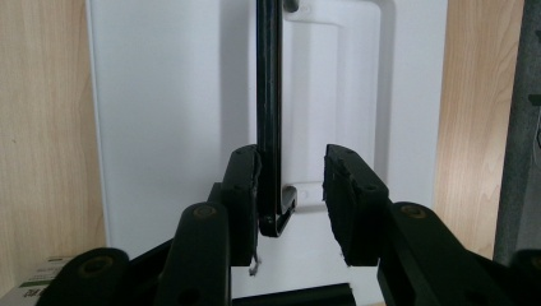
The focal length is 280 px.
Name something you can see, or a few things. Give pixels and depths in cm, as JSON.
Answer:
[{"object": "handle", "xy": [268, 96], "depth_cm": 9.1}]

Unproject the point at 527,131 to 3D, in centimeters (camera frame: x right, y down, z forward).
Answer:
(107.8, -8.7, 115.2)

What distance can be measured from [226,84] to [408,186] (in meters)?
0.114

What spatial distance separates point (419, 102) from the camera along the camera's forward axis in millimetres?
151

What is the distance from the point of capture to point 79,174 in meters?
0.249

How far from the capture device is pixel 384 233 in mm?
74

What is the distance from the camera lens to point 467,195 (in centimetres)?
34.7

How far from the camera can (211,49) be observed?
130 millimetres

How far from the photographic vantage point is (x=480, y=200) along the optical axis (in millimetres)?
352

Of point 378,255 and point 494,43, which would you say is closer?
point 378,255

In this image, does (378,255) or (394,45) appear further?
(394,45)

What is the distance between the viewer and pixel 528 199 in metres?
1.203

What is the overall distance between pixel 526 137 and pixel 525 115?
3.64 inches

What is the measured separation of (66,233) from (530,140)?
157.6cm

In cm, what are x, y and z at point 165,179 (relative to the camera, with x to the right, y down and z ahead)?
(-4.9, 1.2, 13.0)

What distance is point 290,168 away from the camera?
141 mm

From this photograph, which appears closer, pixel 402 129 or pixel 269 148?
pixel 269 148

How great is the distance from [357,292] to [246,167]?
0.388ft
